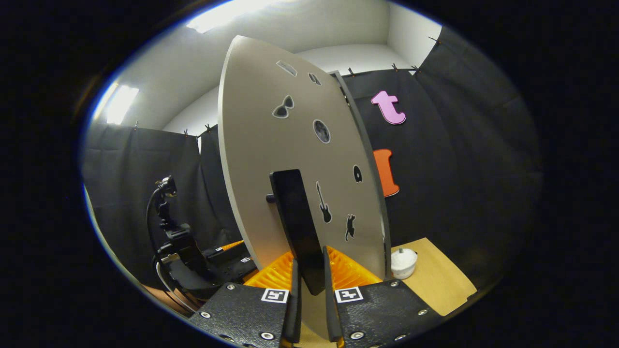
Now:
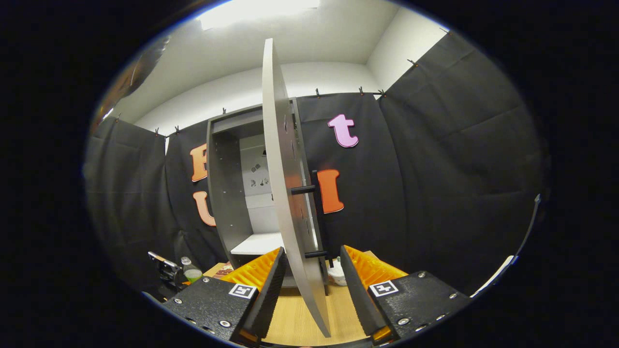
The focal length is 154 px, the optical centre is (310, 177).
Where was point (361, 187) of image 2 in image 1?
[417, 167]
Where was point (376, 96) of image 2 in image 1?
[411, 72]
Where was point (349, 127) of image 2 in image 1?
[394, 104]
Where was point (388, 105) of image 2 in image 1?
[426, 80]
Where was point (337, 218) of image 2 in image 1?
[395, 202]
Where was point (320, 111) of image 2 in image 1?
[360, 89]
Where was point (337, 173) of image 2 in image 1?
[389, 152]
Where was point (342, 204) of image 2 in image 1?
[397, 186]
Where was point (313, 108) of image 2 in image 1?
[352, 87]
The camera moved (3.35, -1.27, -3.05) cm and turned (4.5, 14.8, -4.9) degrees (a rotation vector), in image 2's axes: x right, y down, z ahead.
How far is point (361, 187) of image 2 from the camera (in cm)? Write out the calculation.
Same point in image 1: (417, 167)
Lens distortion: too large to triangulate
Depth ≈ 39.8 cm
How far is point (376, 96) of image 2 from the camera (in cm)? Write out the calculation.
Same point in image 1: (411, 72)
Lens distortion: too large to triangulate
Depth ≈ 43.6 cm
